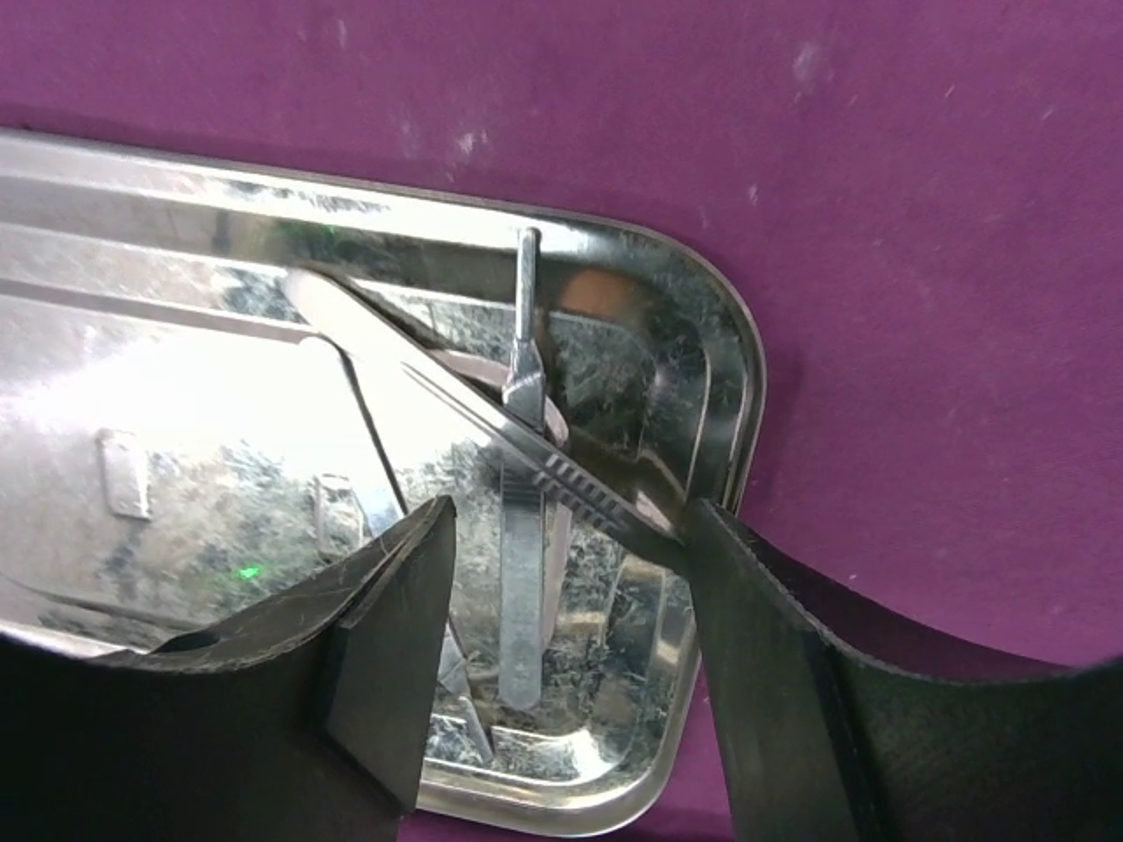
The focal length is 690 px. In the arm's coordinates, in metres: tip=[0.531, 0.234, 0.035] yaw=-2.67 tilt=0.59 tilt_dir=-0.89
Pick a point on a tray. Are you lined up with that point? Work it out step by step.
Tray: at (737, 351)
Where the gripper would land: (575, 495)
Offset right in the picture ≈ 0.033 m
Offset up in the picture ≈ 0.035 m
Picture right, in the arm's axes = (cos(yaw), sin(yaw)) = (cos(-2.67), sin(-2.67)) = (-0.891, -0.454)
Picture up, in the arm's axes = (-sin(yaw), cos(yaw)) = (0.454, -0.891)
Move = offset right × picture right + offset up × picture up = 0.033 × (-0.891, -0.454) + 0.035 × (0.454, -0.891) = (-0.014, -0.046) m
Goal = tip + move = (0.531, 0.234) + (-0.014, -0.046) = (0.517, 0.188) m
Distance to move = √((-0.014)² + (-0.046)²) = 0.048 m
Lined up (within 0.02 m)? 0.048 ≥ 0.02, so no
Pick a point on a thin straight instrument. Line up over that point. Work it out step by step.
Thin straight instrument: at (523, 528)
Where the gripper would land: (575, 495)
Offset right in the picture ≈ -0.014 m
Offset up in the picture ≈ -0.011 m
Picture right, in the arm's axes = (cos(yaw), sin(yaw)) = (cos(-2.67), sin(-2.67)) = (-0.891, -0.454)
Picture up, in the arm's axes = (-sin(yaw), cos(yaw)) = (0.454, -0.891)
Move = offset right × picture right + offset up × picture up = -0.014 × (-0.891, -0.454) + (-0.011) × (0.454, -0.891) = (0.007, 0.016) m
Goal = tip + move = (0.531, 0.234) + (0.007, 0.016) = (0.538, 0.250) m
Distance to move = √(0.007² + 0.016²) = 0.017 m
Lined up before the move (within 0.02 m)? 0.017 < 0.02, so yes
